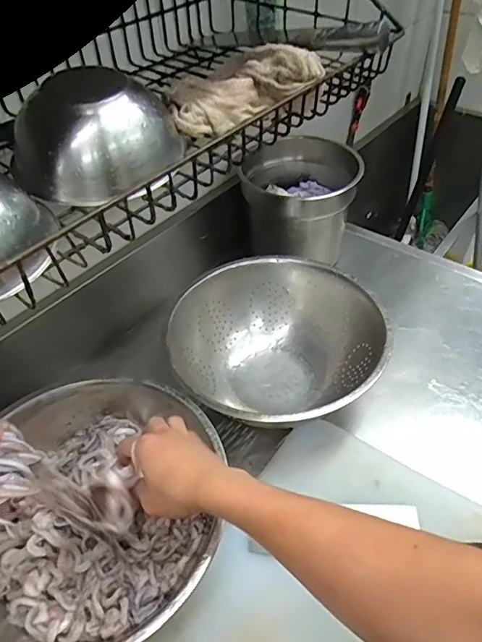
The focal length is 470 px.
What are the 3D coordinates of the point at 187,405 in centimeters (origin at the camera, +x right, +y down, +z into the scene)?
(-6.9, 10.9, 60.9)

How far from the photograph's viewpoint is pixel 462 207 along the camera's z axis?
5.037 ft

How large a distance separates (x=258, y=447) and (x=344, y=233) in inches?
21.03

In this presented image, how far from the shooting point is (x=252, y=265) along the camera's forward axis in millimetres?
814

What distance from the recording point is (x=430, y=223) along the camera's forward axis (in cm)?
165.3

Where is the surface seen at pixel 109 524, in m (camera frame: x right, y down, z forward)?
(-0.133, 0.206, 0.476)

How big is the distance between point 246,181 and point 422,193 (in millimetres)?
980

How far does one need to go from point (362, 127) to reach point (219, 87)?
122.3cm

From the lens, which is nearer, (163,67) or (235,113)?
(235,113)

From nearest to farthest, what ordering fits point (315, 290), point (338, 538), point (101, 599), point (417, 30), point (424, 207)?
point (338, 538), point (101, 599), point (315, 290), point (417, 30), point (424, 207)

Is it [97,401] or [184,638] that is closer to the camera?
[184,638]

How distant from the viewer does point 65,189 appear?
0.439 metres

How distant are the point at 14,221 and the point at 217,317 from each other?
47.8 centimetres

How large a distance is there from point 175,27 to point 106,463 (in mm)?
644

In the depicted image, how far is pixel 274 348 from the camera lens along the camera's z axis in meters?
0.841

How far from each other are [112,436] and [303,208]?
53.0 centimetres

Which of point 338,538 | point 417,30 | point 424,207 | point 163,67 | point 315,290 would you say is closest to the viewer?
point 338,538

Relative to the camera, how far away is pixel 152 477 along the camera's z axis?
454 millimetres

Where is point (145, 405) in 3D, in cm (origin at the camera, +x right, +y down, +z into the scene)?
(-13.8, 12.2, 68.3)

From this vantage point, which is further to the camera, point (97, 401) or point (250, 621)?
point (97, 401)

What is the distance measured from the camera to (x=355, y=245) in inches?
39.71

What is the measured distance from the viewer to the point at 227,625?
1.728 ft

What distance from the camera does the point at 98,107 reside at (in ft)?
1.418
